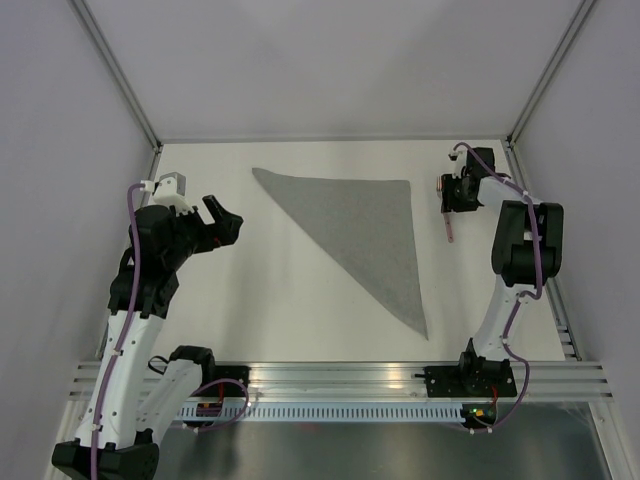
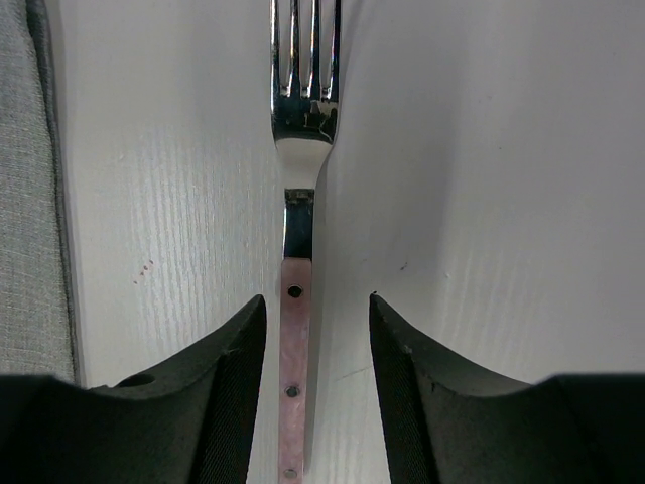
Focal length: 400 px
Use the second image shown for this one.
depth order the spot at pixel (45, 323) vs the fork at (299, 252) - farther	the spot at pixel (45, 323)
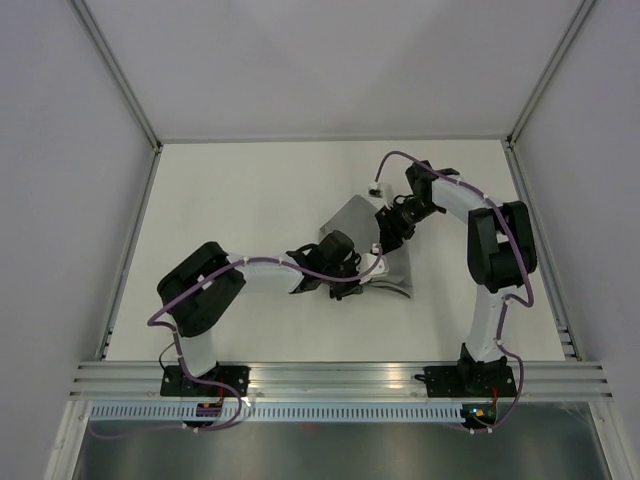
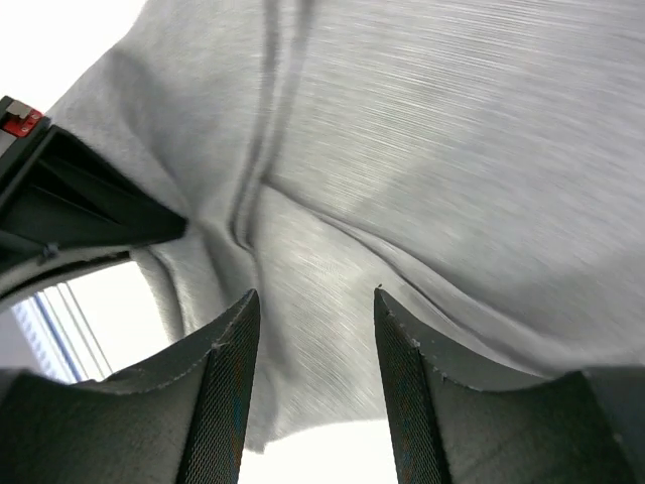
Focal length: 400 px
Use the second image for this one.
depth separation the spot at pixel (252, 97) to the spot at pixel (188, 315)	2.7 cm
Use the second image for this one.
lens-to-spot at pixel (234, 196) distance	15.0 cm
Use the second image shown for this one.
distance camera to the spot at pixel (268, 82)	13.8 cm
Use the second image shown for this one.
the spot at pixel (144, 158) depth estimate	14.8 cm
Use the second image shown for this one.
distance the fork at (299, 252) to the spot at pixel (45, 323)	11.9 cm
